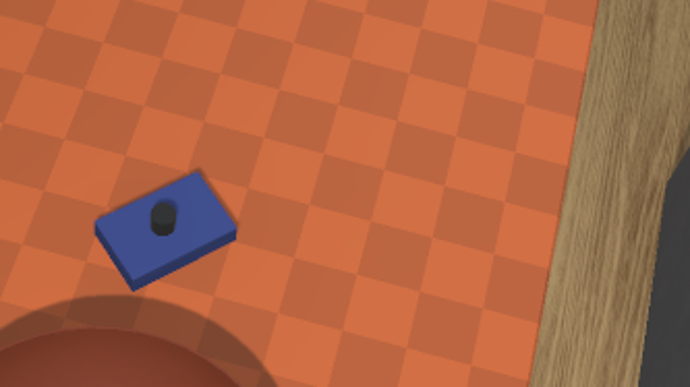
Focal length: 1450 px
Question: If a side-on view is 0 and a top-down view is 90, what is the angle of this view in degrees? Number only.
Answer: 57

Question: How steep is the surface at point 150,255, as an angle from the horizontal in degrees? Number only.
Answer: 1

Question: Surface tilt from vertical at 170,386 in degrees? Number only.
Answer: 33

